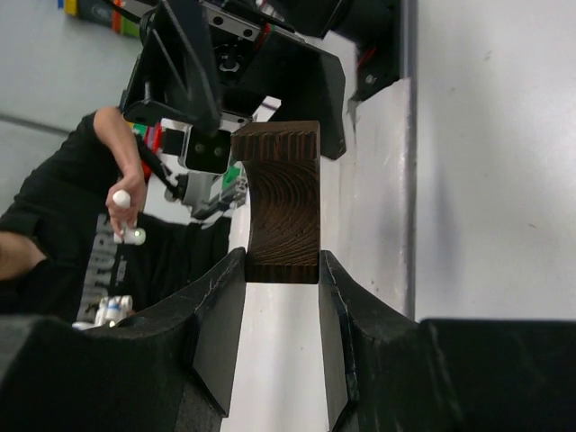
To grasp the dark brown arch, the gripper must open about 2.9 centimetres.
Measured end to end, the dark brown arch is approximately 6.6 centimetres.
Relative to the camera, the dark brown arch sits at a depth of 14.9 centimetres.
